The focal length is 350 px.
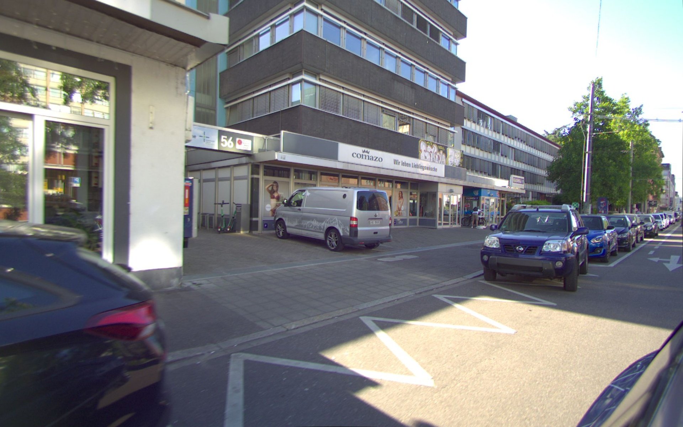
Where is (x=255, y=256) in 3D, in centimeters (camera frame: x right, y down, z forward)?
(-211, 117, 911)

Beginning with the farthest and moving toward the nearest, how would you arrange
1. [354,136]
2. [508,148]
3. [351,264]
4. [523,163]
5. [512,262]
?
[523,163] → [508,148] → [354,136] → [351,264] → [512,262]

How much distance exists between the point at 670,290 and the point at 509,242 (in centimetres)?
309

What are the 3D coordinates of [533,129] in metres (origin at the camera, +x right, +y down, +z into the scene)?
(36.29, -14.15, 65.08)

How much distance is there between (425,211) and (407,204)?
1.98 metres

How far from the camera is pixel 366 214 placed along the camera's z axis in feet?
34.1

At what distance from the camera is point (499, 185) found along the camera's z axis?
89.7ft

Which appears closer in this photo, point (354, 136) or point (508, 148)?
point (354, 136)

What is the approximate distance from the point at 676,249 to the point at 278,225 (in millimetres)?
15757

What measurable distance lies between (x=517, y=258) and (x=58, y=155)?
10.8 metres

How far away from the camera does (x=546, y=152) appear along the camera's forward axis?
235ft

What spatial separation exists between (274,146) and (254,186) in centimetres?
184

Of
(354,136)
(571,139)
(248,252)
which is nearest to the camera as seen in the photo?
(248,252)

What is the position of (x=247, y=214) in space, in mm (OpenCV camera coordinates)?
(-3514, 197, 13934)

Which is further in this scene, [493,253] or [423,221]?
[423,221]

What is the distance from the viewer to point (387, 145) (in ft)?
61.4

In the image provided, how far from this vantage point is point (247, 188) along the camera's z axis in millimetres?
14263

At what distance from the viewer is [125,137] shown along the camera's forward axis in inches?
209

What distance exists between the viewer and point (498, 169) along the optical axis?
54293 mm

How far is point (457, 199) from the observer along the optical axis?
75.5 ft

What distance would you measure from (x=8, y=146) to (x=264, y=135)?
305 inches

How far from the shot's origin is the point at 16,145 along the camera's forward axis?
328 inches

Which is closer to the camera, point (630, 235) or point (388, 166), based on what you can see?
point (630, 235)
